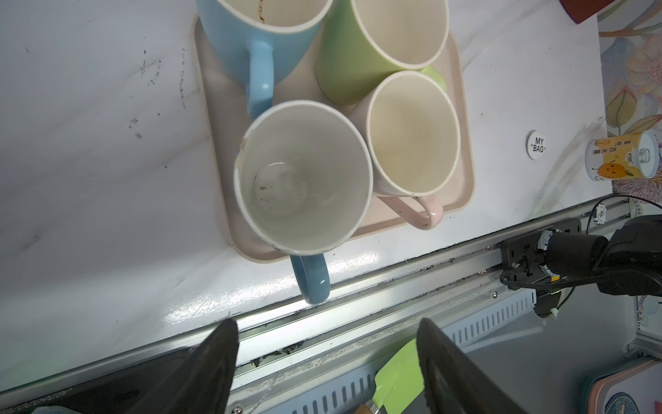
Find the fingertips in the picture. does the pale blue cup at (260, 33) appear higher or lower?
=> higher
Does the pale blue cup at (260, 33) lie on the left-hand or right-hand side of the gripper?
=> left
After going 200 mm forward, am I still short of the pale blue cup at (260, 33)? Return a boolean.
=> false
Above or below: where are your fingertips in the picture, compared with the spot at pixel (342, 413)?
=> above
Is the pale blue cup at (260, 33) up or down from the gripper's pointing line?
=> up
